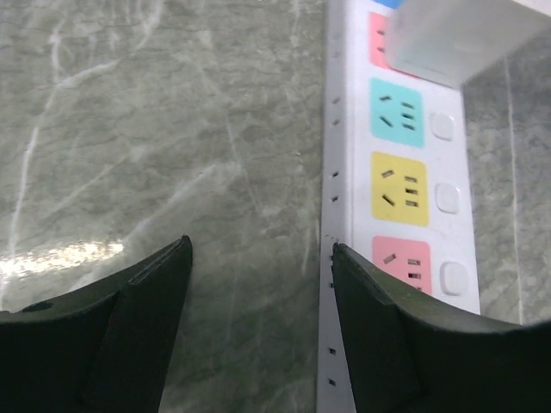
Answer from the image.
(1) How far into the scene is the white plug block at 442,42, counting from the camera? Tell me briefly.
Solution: Roughly 16.2 cm from the viewpoint.
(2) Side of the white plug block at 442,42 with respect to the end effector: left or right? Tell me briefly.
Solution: Easy: right.
